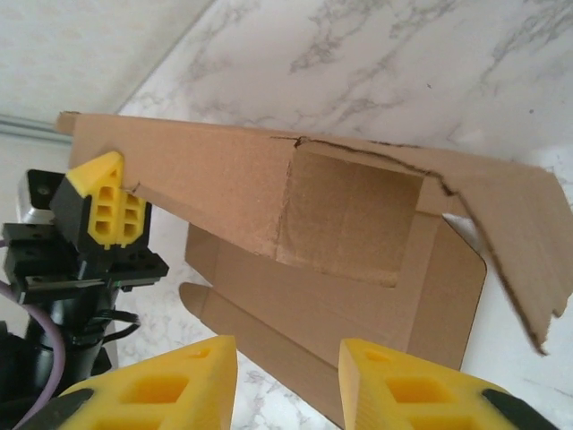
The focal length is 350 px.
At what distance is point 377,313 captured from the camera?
300mm

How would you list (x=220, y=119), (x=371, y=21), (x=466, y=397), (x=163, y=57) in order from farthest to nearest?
(x=163, y=57) > (x=220, y=119) > (x=371, y=21) > (x=466, y=397)

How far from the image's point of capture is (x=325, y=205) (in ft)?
0.435

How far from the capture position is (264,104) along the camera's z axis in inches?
16.02

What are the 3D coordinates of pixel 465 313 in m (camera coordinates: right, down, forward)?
(0.129, 0.068, 0.252)

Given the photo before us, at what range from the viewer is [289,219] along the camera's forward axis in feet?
0.441

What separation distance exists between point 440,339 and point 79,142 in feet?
1.108

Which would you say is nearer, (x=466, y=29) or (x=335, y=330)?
(x=466, y=29)

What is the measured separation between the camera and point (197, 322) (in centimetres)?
49.4

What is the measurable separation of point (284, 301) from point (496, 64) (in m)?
0.279

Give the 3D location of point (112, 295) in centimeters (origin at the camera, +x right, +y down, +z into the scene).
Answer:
(-13.2, 5.9, 26.7)

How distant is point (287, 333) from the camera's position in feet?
1.216

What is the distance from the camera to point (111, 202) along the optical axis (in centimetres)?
24.0

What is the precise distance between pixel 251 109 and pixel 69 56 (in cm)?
36.6

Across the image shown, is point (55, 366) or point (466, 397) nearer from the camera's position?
point (466, 397)

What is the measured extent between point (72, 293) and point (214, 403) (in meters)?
0.212

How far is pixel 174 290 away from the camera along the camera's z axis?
1.764 feet
